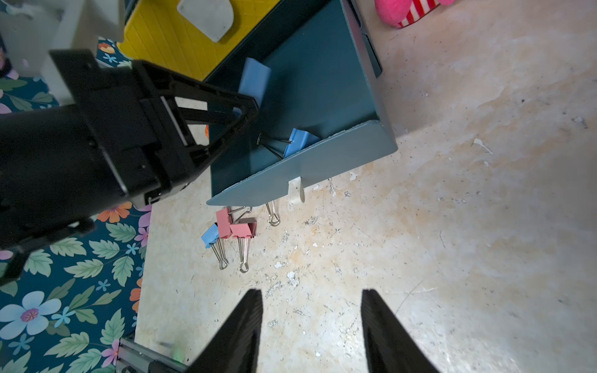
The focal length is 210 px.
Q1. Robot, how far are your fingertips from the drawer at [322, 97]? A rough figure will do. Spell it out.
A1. seventeen centimetres

